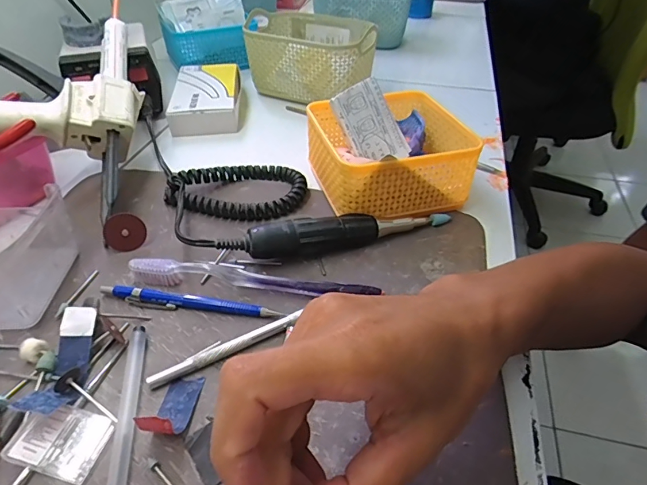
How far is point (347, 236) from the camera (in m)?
0.340
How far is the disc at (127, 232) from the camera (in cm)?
35.2
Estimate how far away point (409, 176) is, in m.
0.378
